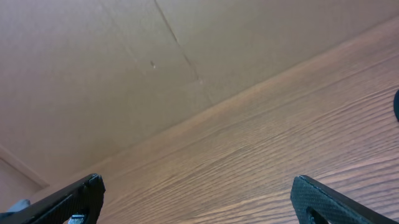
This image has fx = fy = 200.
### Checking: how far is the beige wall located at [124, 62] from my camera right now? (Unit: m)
Approx. 0.615 m.

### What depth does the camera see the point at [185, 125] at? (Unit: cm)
Approx. 64.2 cm.

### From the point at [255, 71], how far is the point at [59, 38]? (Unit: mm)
Approx. 591 mm.

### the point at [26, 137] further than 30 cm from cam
Yes.

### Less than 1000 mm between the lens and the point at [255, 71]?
Yes.

